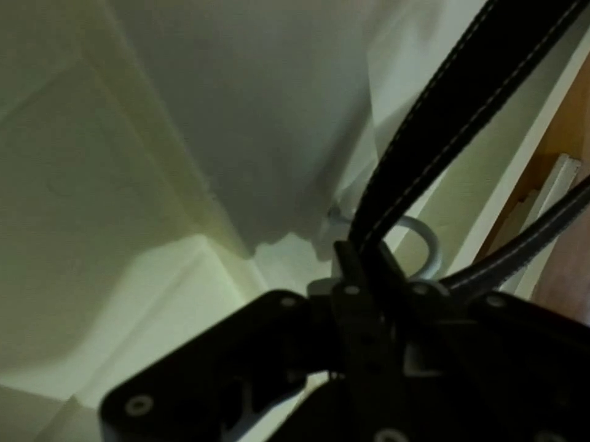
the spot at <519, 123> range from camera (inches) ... 17
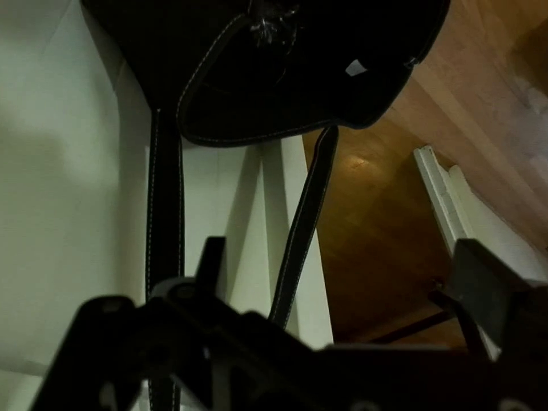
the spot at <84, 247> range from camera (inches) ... 15
